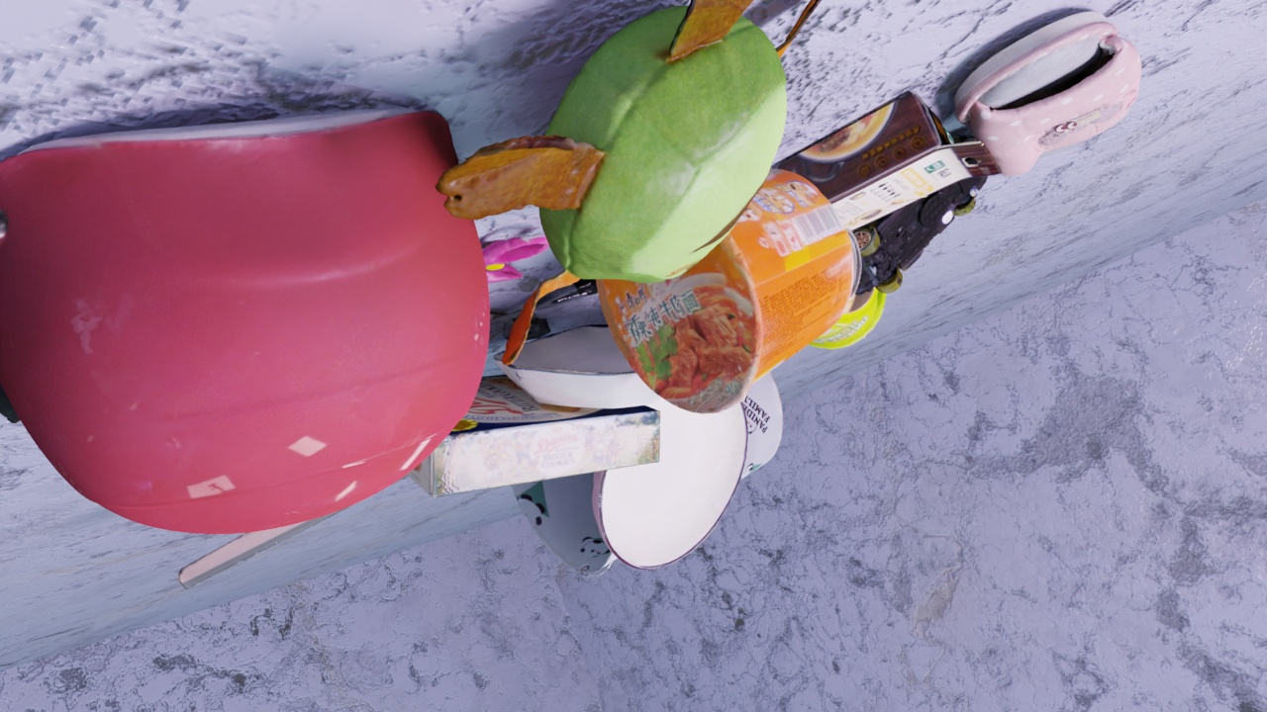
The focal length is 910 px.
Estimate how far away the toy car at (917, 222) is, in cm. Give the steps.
Edges: (991, 157), (855, 304)
Actual size: about 16.2 cm
Apparent size = sqrt((991 - 855)^2 + (304 - 157)^2) = 200 px
Distance = focal length * actual size / apparent size = 910 * 16.2 / 200 = 73.7 cm
